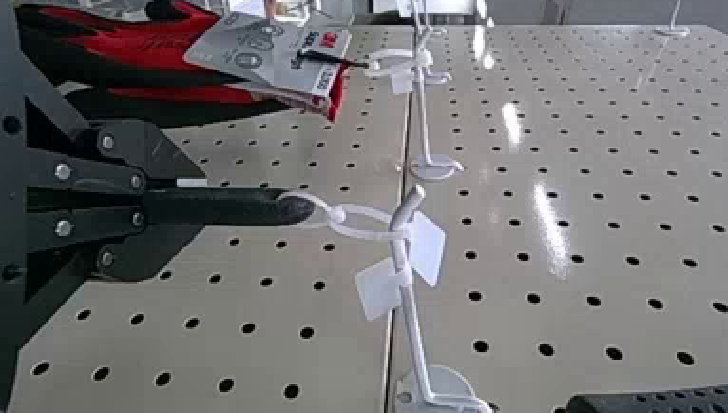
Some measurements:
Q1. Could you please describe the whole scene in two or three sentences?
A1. A dark robotic gripper reaches in from the left toward a pale panel dotted with round holes, where white hooks are mounted. A white loop links the gripper's tip to the nearest hook, which has small white tags on it. Red and black gloves with a printed label hang from another hook farther back.

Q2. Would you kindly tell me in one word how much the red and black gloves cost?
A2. Unknown

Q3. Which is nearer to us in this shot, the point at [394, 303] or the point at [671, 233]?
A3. The point at [394, 303]

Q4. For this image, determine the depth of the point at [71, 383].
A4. 18.4 centimetres

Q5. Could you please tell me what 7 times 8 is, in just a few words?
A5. It is 56.

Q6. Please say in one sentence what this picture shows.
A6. The picture shows a black gripper next to a white hook on a perforated panel, with a pair of red and black gloves hanging in the background.

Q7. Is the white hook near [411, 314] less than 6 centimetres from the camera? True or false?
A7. False

